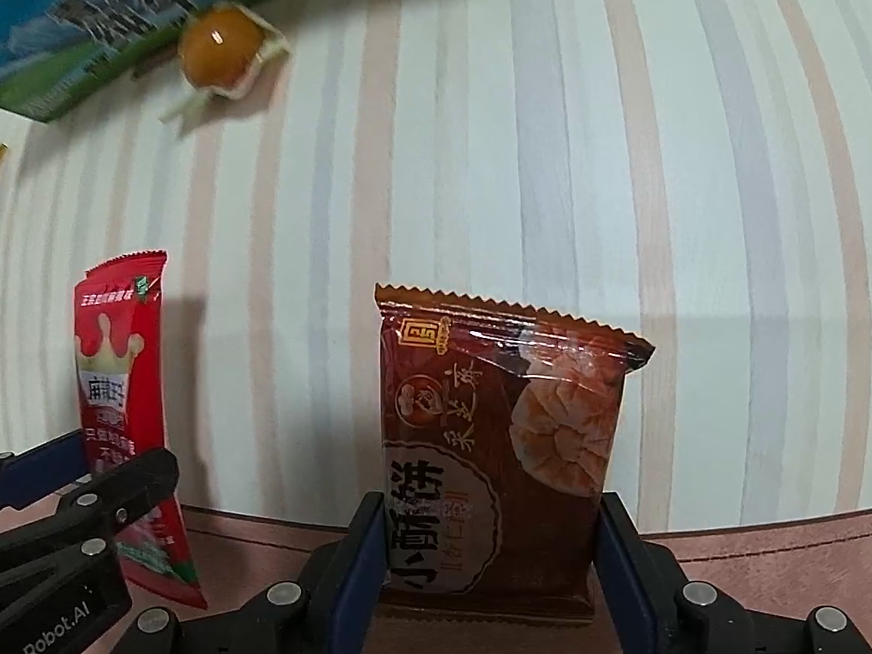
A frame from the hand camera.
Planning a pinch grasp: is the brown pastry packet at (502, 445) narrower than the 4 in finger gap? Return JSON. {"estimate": true}
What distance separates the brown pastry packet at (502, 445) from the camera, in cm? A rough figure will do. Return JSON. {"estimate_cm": 11}
